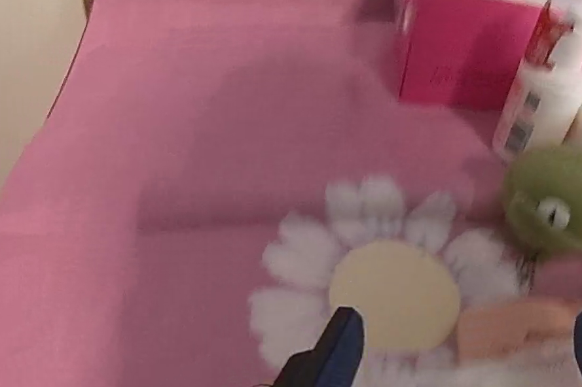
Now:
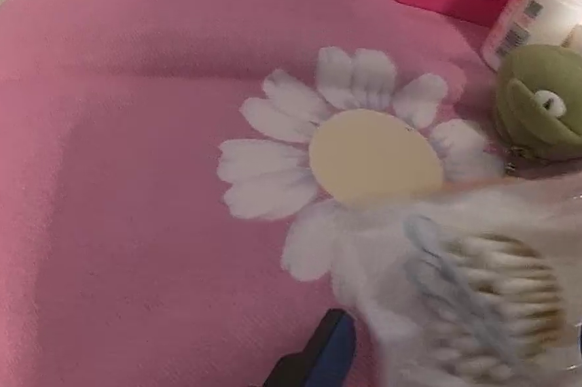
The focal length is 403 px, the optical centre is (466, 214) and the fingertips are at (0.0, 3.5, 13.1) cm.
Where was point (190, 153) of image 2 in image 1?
[222, 311]
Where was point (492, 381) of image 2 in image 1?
out of view
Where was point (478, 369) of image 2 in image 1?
out of view
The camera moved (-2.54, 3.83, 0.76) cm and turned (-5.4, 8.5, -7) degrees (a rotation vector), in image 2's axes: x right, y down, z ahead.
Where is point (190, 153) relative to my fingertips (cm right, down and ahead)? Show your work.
In image 1: (222, 311)
Lens distortion: too large to triangulate
Depth ~ 13.2 cm
Right of the camera ~ -11.0 cm
Down from the camera ~ -2.4 cm
From the fingertips = (right, down, depth) - fingertips = (-11.0, -2.4, 13.2) - (0.0, 3.5, 13.1) = (-11.0, -5.9, 0.1) cm
Between the fingers? no
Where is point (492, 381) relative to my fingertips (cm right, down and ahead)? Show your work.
In image 1: out of view, so can't triangulate
Depth ~ 12.2 cm
Right of the camera ~ 0.8 cm
Down from the camera ~ 5.4 cm
From the fingertips = (right, down, depth) - fingertips = (0.8, 5.4, 12.2) - (0.0, 3.5, 13.1) = (0.8, 1.9, -0.9) cm
Between the fingers? maybe
